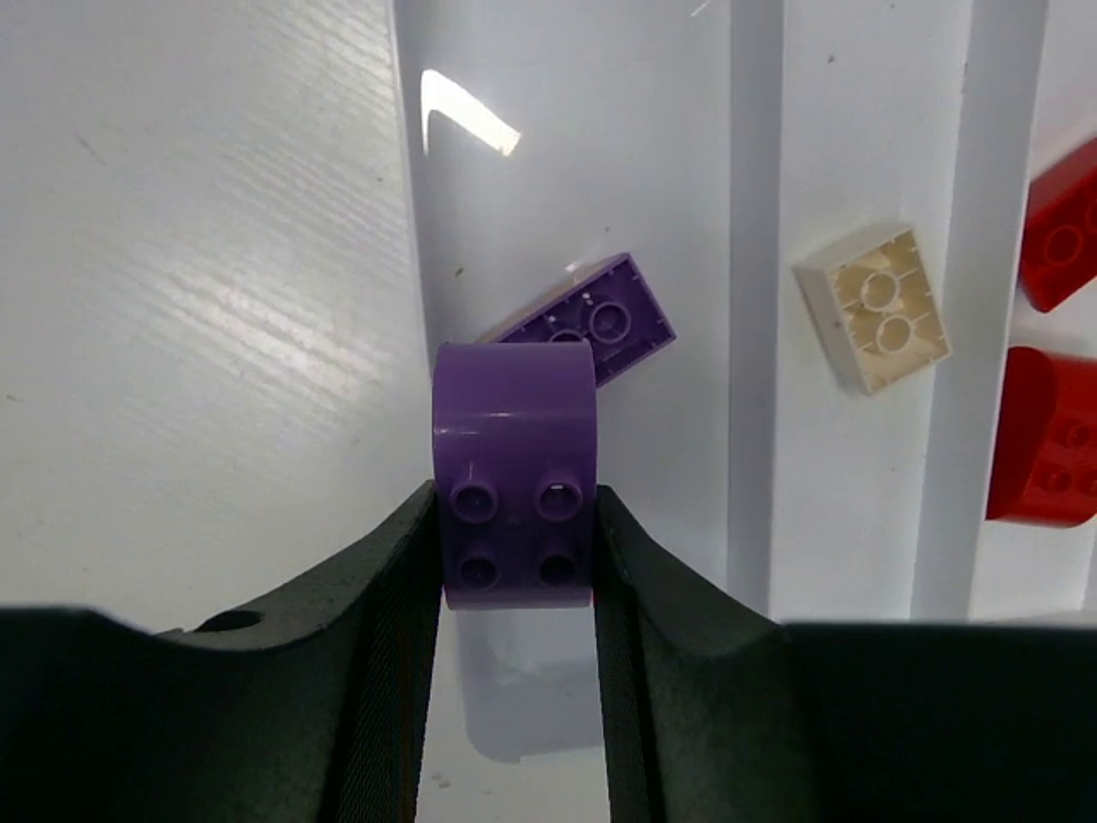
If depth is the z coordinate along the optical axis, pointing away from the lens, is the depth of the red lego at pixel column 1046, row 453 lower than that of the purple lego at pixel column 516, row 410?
no
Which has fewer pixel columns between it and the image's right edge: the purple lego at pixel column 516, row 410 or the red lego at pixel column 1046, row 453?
the red lego
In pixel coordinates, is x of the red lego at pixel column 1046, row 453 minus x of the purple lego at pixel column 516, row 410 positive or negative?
positive
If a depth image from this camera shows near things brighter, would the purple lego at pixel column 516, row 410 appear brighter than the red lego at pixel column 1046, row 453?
yes
